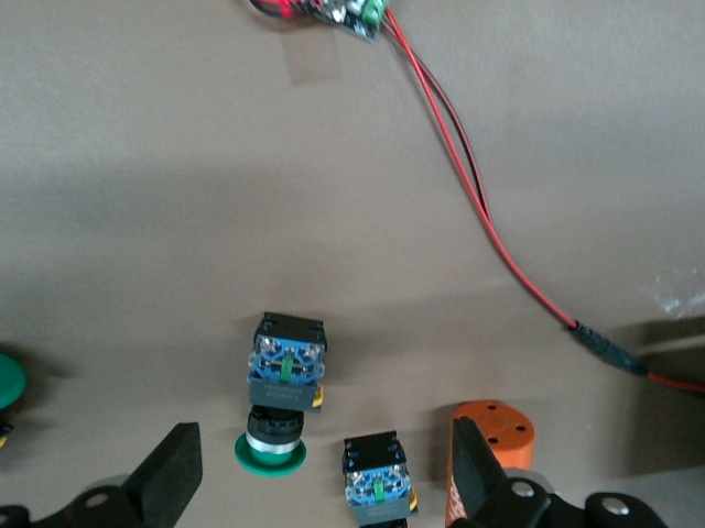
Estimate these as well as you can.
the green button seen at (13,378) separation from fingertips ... 166 millimetres
